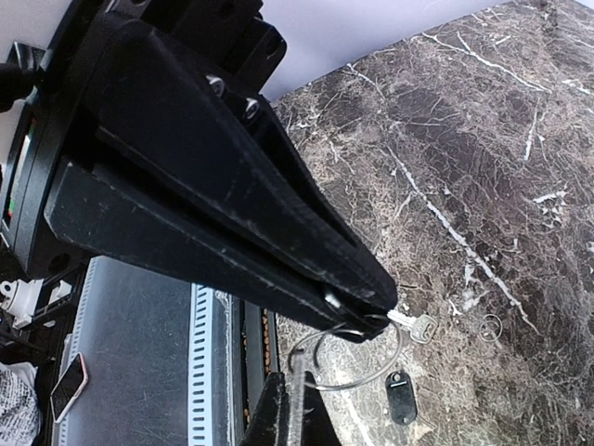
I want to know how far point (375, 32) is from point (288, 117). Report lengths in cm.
25 cm
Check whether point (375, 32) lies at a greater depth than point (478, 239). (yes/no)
Yes
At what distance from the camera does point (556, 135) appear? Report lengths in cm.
26 cm
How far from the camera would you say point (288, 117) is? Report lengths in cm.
54 cm
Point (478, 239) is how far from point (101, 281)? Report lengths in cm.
65 cm
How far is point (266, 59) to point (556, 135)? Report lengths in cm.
36 cm
